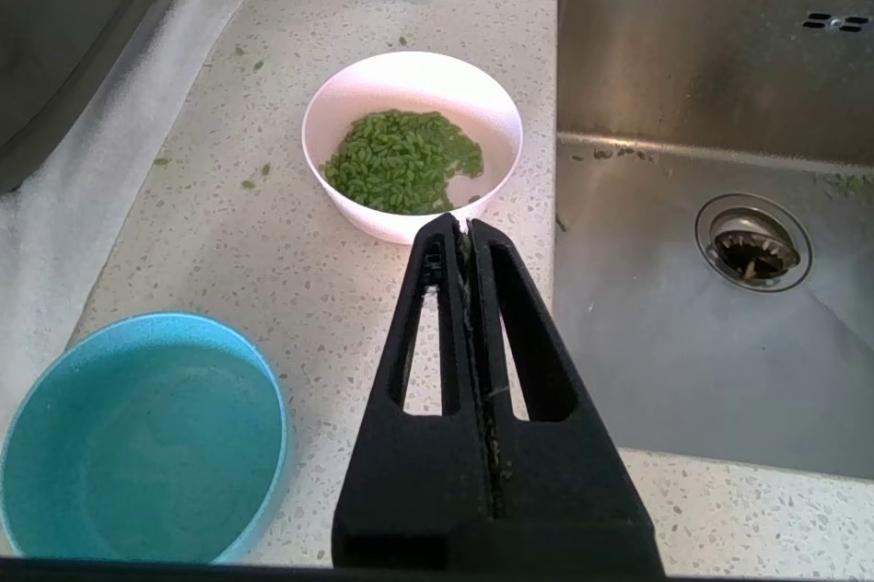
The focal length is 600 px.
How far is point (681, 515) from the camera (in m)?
0.27
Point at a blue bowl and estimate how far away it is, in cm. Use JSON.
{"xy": [148, 442], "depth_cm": 27.0}
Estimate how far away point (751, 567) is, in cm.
25.4
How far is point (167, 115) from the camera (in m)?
0.36
